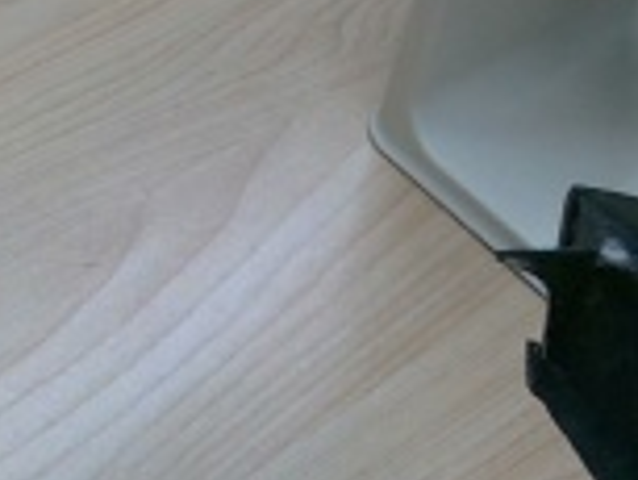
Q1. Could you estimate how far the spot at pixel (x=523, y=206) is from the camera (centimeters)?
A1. 26.2 cm

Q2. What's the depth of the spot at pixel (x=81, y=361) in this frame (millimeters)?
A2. 226 mm

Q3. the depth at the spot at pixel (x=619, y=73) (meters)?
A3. 0.298 m

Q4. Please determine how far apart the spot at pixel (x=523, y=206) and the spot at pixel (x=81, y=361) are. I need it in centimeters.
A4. 12.9 cm

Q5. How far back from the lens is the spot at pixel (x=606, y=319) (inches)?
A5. 4.0 in

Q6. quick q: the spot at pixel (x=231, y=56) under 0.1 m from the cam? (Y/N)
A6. N

